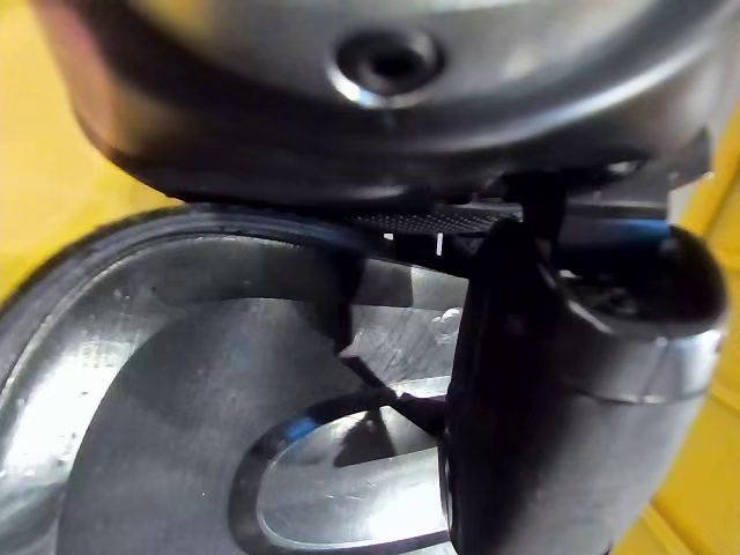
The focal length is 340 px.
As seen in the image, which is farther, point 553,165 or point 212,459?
point 212,459

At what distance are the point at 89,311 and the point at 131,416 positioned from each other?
2.8 centimetres

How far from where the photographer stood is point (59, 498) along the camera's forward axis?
0.072 meters

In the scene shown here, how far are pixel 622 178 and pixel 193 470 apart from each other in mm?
114

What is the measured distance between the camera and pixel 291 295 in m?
0.083

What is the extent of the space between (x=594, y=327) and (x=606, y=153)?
0.93 inches

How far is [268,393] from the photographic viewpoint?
0.093m

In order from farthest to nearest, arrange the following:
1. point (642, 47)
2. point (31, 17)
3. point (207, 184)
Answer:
point (31, 17) → point (207, 184) → point (642, 47)

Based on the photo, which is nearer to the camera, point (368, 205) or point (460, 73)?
point (460, 73)

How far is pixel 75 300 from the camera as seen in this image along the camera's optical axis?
0.211 feet

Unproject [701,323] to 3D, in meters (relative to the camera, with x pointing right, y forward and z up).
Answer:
(0.038, 0.041, -0.003)

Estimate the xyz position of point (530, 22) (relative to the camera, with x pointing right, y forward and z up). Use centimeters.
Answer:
(1.5, 3.6, 2.8)

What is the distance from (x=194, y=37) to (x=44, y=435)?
78 mm

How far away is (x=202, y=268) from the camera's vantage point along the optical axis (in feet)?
0.240

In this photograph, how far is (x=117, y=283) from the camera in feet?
0.222

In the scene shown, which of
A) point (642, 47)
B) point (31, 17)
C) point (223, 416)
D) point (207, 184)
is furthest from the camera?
point (31, 17)

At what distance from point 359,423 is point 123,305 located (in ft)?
0.223

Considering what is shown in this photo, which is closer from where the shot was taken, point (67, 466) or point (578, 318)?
point (578, 318)

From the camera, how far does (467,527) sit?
64 mm

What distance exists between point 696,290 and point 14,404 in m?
0.111

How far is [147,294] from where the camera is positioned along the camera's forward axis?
7.1cm

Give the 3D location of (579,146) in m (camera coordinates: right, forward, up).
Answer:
(0.025, 0.045, 0.019)

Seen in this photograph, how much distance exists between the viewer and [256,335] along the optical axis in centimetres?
8.6
